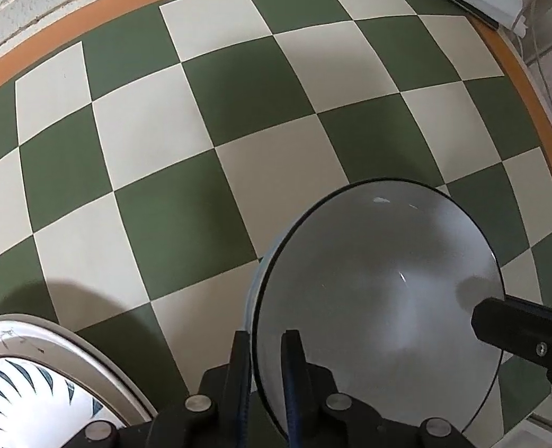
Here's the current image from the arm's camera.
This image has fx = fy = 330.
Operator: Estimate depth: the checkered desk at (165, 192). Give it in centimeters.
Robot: 20.1
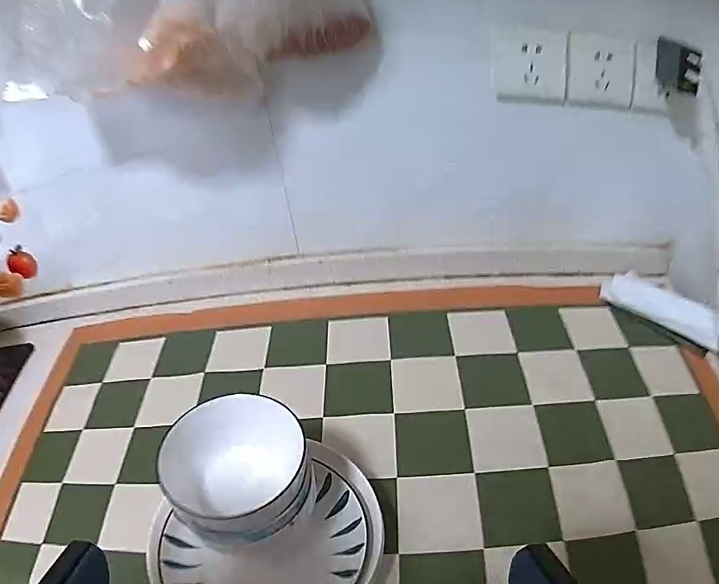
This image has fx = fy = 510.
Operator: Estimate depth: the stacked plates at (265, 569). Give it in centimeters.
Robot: 36.7
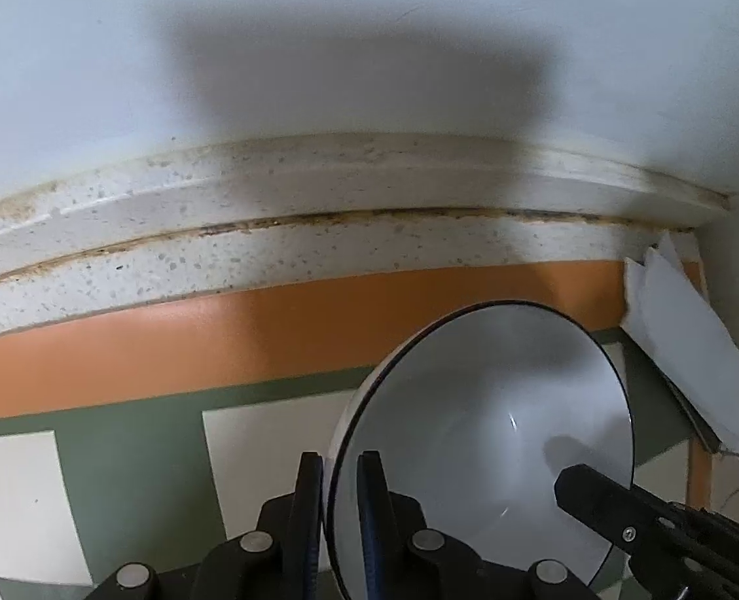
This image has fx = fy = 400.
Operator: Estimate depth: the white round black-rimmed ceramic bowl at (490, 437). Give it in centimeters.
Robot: 14.3
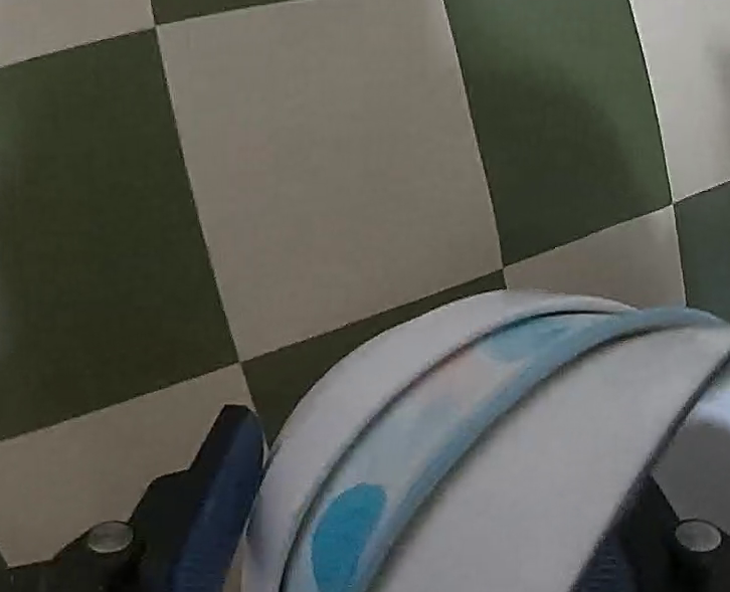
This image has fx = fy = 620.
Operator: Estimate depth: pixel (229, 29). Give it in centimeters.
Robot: 11.8
